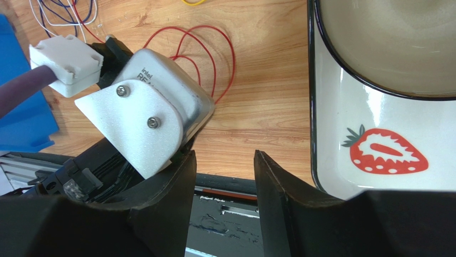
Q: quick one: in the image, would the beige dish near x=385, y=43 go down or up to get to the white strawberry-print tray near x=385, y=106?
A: down
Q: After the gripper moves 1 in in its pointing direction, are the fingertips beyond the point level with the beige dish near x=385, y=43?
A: no
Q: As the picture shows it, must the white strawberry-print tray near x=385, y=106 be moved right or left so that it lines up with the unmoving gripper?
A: left
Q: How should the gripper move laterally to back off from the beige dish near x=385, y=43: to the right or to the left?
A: left
